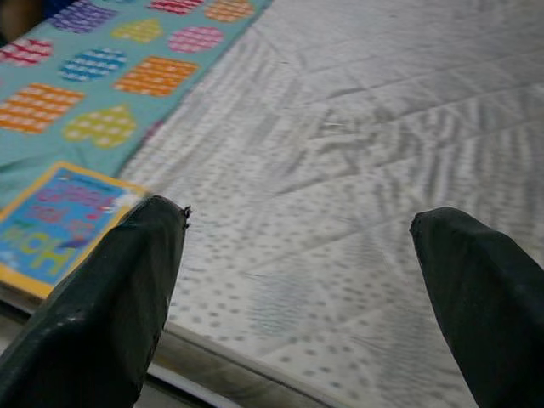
Looking at the book at column 59, row 223 and point column 256, row 96, what sits nearer the lens is the book at column 59, row 223.
Looking at point column 396, row 53 and point column 181, row 133, what sits nearer the lens is point column 181, row 133.
Looking at point column 495, row 291 and point column 221, row 36, what sits nearer the lens is point column 495, row 291.
Looking at point column 487, row 391 and point column 331, row 31, what sits nearer the lens is point column 487, row 391.
The distance separating point column 256, row 96 and the book at column 59, row 223 is roughly 399 millimetres.
